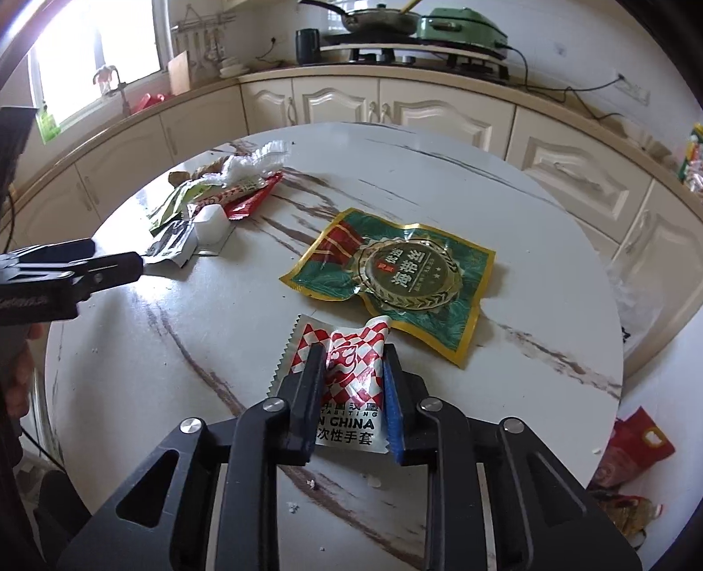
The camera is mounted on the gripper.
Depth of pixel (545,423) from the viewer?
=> 102 mm
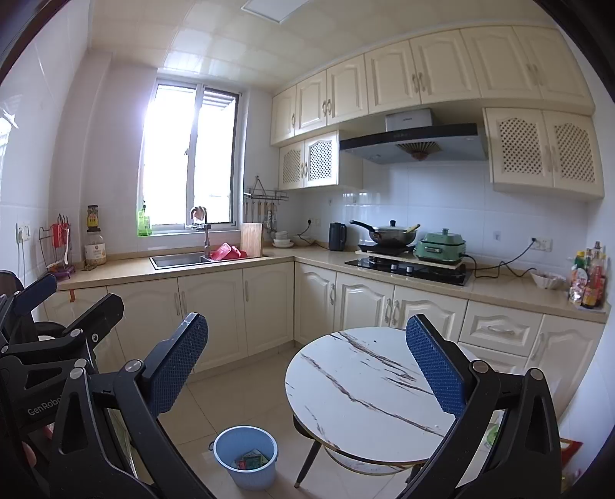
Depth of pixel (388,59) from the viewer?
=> 1129 mm
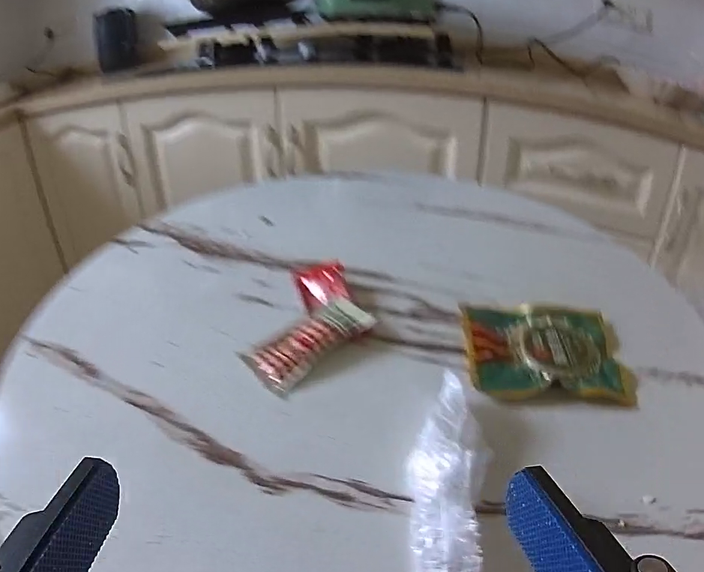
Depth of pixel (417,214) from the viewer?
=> 484 mm
